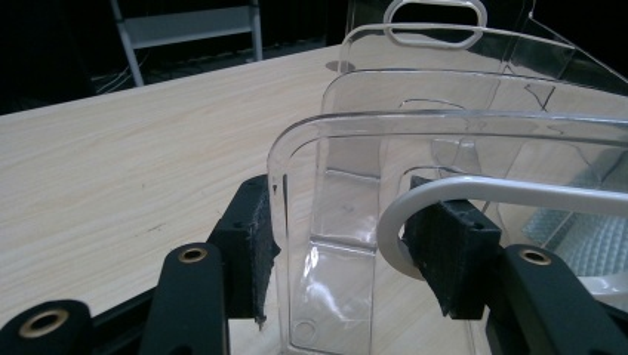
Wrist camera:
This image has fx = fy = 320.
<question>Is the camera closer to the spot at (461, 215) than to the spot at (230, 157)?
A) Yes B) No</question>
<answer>A</answer>
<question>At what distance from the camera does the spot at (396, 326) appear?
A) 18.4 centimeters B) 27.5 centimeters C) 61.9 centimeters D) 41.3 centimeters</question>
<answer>A</answer>
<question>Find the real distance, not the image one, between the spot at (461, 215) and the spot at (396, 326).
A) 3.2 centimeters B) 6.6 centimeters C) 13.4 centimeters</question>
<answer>C</answer>
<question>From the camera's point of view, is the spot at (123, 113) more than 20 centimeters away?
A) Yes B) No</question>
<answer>A</answer>
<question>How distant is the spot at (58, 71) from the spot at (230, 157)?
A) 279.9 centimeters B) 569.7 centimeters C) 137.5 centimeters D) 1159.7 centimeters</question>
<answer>C</answer>
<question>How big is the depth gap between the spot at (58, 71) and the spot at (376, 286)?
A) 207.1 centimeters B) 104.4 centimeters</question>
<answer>B</answer>
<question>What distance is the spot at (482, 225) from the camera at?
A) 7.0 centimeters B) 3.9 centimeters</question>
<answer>A</answer>
